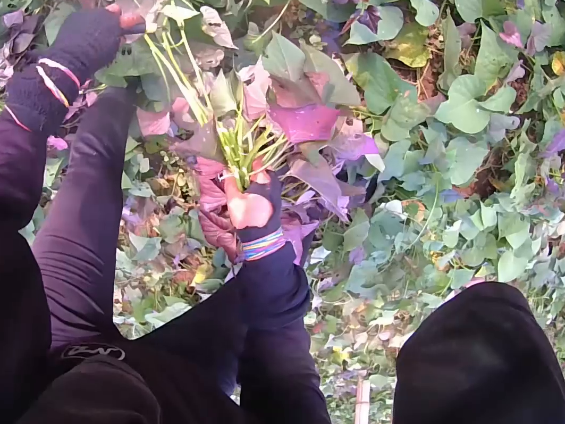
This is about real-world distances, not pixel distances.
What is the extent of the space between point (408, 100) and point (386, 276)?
24.70 inches

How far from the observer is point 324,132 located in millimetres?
343

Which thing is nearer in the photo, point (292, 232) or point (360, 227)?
point (292, 232)

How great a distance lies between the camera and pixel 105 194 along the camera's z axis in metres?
0.447

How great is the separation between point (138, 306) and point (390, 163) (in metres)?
1.242

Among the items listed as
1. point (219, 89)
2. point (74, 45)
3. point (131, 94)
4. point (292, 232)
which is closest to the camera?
point (74, 45)

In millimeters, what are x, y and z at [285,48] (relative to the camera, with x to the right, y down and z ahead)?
(10, -201, 372)

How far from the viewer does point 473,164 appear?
674mm

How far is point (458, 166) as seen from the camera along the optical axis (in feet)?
2.207

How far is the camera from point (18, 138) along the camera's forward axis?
0.225 m

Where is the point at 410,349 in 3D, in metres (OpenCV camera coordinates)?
(0.075, 0.078, 0.165)

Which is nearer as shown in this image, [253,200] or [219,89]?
[253,200]

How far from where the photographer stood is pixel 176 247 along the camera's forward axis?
3.446ft

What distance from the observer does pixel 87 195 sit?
1.377 ft

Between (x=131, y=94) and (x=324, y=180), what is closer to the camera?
(x=324, y=180)

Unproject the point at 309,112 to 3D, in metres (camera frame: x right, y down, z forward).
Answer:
(0.030, -0.102, 0.329)

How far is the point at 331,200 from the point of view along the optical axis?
1.532ft

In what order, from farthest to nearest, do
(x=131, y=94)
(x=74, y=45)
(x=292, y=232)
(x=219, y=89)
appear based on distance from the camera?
(x=131, y=94)
(x=292, y=232)
(x=219, y=89)
(x=74, y=45)

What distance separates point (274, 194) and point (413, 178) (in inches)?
18.18

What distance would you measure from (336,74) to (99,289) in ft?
1.491

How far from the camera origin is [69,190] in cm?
41.5

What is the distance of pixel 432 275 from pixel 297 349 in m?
1.070

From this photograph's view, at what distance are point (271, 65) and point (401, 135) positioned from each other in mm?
386
